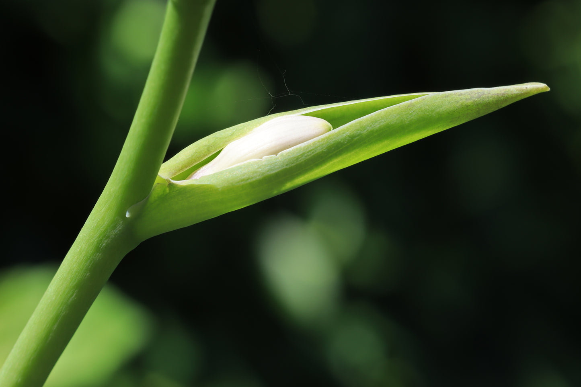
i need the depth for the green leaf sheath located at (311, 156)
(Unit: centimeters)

10.7 centimeters

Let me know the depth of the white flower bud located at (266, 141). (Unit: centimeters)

11.3 centimeters

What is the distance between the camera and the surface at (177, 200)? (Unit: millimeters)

102 millimeters

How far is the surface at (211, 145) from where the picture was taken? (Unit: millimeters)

120 millimeters

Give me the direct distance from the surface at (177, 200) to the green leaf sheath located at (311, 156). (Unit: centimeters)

2.5 centimeters

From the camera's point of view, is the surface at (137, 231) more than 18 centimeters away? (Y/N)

N

